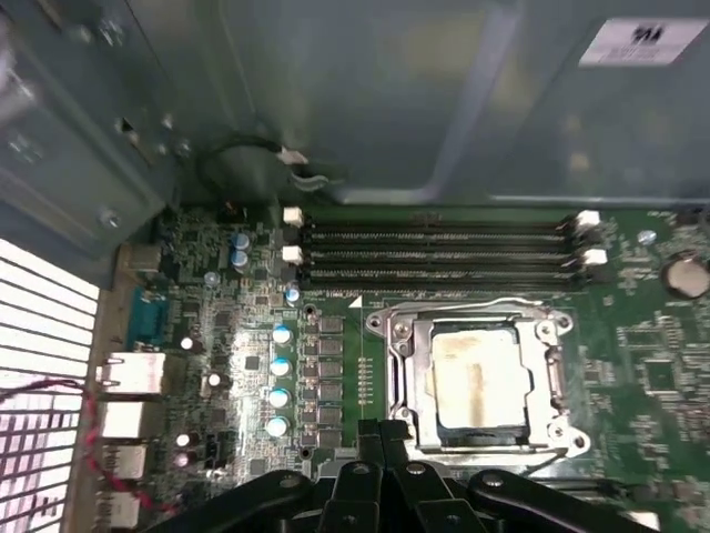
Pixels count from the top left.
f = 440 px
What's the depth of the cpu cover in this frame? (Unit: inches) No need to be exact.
8 inches
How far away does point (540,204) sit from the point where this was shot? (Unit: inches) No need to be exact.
9 inches
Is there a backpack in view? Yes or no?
no
